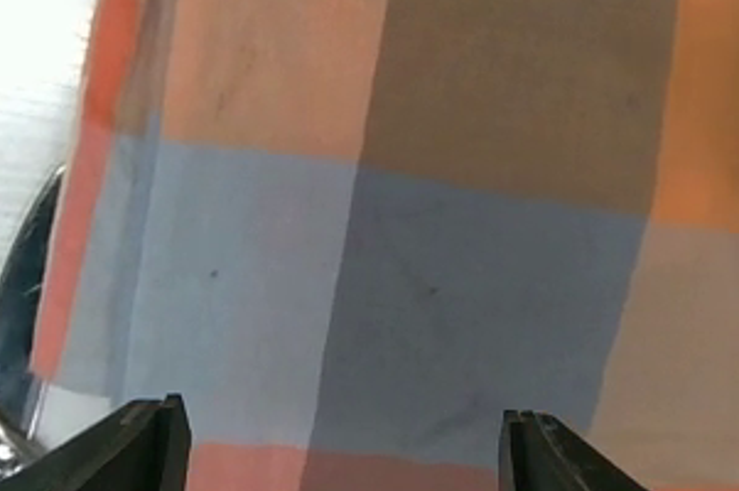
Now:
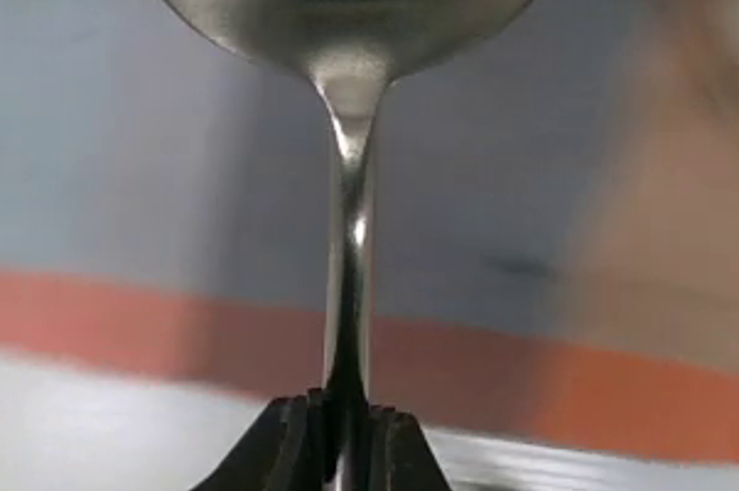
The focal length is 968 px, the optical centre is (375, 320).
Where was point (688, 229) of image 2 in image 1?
[665, 386]
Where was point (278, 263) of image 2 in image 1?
[366, 424]
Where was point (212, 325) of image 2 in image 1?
[317, 470]
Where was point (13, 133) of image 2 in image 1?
[179, 340]
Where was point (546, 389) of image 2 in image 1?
out of view
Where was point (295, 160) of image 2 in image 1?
[380, 350]
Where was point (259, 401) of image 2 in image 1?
out of view
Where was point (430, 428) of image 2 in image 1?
out of view
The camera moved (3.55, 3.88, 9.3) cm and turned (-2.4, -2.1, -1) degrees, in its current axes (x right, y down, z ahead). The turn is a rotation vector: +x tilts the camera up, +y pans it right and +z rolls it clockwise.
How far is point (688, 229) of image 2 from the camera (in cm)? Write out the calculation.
Match in image 1: (665, 386)
Lens distortion: small
Corrected for the turn = (665, 386) rotated by (2.4, 2.1, 1) degrees = (703, 351)
Disparity in y = 351 - 229 = 122 px
Pixels from centre = 351 - 320 = 31 px
Depth = (focal length * move down - pixels from centre * move ahead) / disparity = (968 * 3.88 - 31 * 9.3) / 122 = (3755.84 - 288.3) / 122 = 3467.54 / 122 = 28.4 cm
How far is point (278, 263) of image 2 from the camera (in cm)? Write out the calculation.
Match in image 1: (366, 424)
Lens distortion: small
Corrected for the turn = (366, 424) rotated by (2.4, 2.1, 1) degrees = (400, 383)
Disparity in x = 400 - 278 = 122 px
Pixels from centre = 400 - 375 = 25 px
Depth = (focal length * move right - pixels from centre * move ahead) / disparity = (968 * 3.55 - 25 * 9.3) / 122 = (3436.4 - 232.5) / 122 = 3203.9 / 122 = 26.3 cm
